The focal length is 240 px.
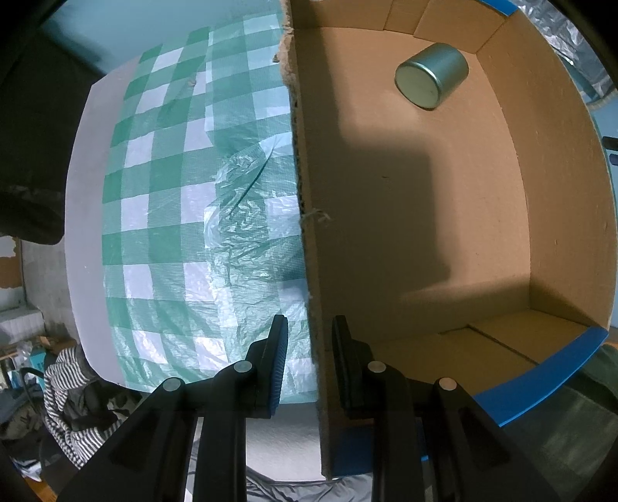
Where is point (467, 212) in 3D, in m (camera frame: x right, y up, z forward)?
(0.132, 0.039, 0.161)

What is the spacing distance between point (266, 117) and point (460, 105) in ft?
0.598

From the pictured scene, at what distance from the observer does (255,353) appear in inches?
3.46

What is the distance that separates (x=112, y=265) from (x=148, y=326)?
0.225 ft

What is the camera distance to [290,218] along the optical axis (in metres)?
0.164

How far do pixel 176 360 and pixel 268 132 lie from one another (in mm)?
205

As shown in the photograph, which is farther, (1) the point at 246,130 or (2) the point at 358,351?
(1) the point at 246,130

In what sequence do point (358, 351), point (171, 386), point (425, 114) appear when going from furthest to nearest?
point (425, 114)
point (358, 351)
point (171, 386)

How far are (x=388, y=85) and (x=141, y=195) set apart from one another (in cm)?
23.4

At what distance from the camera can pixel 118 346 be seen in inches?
6.79

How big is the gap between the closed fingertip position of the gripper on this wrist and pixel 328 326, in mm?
40

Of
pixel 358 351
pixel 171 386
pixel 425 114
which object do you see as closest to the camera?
pixel 171 386

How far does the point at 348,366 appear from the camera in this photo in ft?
0.256

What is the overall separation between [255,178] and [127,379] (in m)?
0.244

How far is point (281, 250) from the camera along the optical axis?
16.6 cm

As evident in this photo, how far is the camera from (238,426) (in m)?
0.051

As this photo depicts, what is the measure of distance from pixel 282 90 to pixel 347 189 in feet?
0.332

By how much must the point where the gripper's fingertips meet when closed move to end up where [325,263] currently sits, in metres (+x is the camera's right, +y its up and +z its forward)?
(0.013, 0.032, 0.033)

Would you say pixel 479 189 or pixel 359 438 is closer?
pixel 359 438

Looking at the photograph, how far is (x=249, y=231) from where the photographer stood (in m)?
0.165

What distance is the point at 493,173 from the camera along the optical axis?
0.518ft

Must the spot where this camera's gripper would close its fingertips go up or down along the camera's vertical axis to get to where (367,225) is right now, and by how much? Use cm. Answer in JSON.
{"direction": "up", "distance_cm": 5.9}

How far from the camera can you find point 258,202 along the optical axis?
163mm

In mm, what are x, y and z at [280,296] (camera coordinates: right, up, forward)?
(-19, -27, 168)

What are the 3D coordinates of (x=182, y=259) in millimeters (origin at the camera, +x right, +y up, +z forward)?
(-97, 0, 167)

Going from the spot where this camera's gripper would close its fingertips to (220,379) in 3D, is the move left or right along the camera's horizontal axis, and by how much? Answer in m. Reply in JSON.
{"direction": "left", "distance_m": 0.028}

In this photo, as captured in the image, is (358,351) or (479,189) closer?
(358,351)
